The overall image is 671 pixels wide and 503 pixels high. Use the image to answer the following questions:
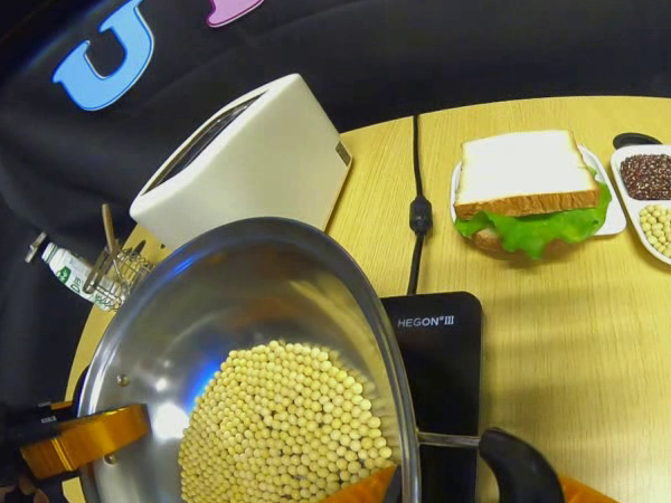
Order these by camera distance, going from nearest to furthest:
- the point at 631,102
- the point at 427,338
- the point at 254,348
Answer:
the point at 427,338 < the point at 254,348 < the point at 631,102

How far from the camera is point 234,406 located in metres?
0.220

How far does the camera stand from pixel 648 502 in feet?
0.270

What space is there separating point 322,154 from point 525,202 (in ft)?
0.800

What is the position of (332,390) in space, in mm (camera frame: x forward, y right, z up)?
(189, -5, -86)

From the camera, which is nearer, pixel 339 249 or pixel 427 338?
pixel 339 249

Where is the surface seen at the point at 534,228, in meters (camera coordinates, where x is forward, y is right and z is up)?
(0.203, 0.123, 0.020)

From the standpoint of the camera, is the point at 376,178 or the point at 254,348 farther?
the point at 376,178

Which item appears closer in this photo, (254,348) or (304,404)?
(304,404)

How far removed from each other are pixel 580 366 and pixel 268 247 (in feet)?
0.632

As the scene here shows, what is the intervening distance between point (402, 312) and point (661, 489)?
0.189 metres

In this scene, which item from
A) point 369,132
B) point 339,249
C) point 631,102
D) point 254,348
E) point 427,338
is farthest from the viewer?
point 369,132

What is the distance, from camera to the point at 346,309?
173 mm

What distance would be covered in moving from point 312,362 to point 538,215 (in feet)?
0.588

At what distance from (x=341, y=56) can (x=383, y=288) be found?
1.607 feet

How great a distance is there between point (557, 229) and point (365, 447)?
18.6cm

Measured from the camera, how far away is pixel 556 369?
164 millimetres

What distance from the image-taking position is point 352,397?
0.179 meters

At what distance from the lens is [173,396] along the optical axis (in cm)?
24.4

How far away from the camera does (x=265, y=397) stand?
0.211 m

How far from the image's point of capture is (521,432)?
15.1 cm

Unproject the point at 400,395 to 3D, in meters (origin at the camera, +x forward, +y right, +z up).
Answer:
(0.098, 0.018, -0.048)

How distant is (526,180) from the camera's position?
0.694 feet
